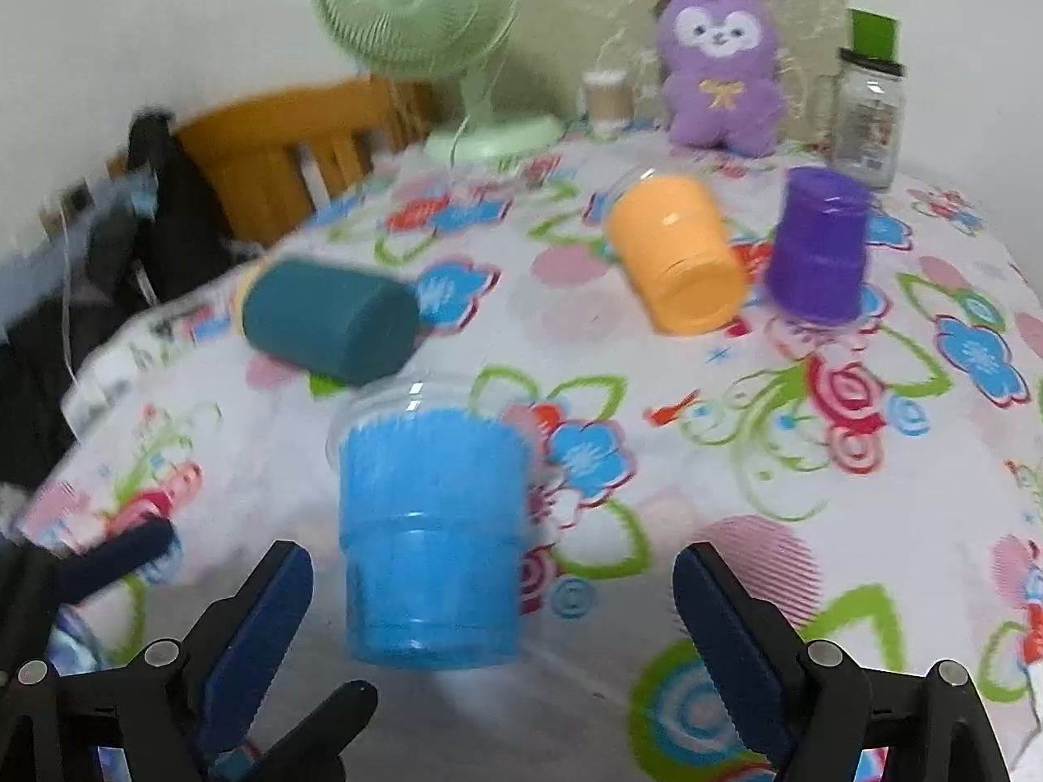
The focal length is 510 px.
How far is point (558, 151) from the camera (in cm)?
50.2
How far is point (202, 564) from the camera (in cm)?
20.8
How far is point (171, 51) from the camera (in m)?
0.67
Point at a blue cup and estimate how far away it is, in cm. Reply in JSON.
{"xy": [431, 544], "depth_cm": 13.5}
